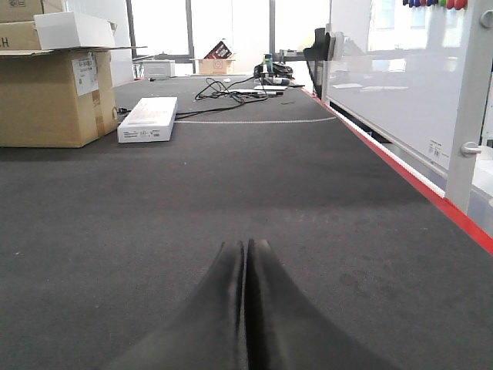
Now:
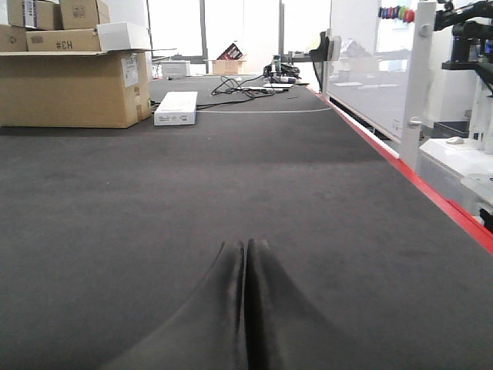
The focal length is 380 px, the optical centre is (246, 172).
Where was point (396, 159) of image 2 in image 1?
[443, 201]
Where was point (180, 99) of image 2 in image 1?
[154, 107]
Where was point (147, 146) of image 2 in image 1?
[100, 176]
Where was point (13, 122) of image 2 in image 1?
out of view
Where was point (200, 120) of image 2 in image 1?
[178, 135]
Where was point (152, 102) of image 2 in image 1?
[122, 111]
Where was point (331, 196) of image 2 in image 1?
[369, 283]
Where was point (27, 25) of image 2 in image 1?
out of view
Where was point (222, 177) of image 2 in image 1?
[196, 238]
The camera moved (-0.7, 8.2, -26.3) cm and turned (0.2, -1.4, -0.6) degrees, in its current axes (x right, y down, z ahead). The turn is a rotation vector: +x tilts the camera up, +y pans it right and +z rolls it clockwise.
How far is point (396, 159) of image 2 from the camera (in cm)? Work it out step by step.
Same point in image 1: (443, 201)
Lens distortion: small
Corrected for the turn = (443, 201) rotated by (-0.2, 1.4, 0.6) degrees = (455, 205)
Disparity in x = 455 - 396 = 59 px
Pixels from centre = 455 - 246 = 209 px
Depth = (focal length · move right - pixels from centre · move ahead) / disparity = (380 · (-0.7) - 209 · (-26.3)) / 59 = (-266 - (-5496.7)) / 59 = 5230.7 / 59 = 88.7 cm
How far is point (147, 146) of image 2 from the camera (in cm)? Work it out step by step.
Same point in image 1: (100, 176)
Lens distortion: small
Corrected for the turn = (100, 176) rotated by (-0.2, 1.4, 0.6) degrees = (111, 176)
Disparity in x = 111 - 147 = -36 px
Pixels from centre = 111 - 246 = -135 px
Depth = (focal length · move right - pixels from centre · move ahead) / disparity = (380 · (-0.7) - (-135) · (-26.3)) / (-36) = (-266 - 3550.5) / (-36) = -3816.5 / (-36) = 106.0 cm
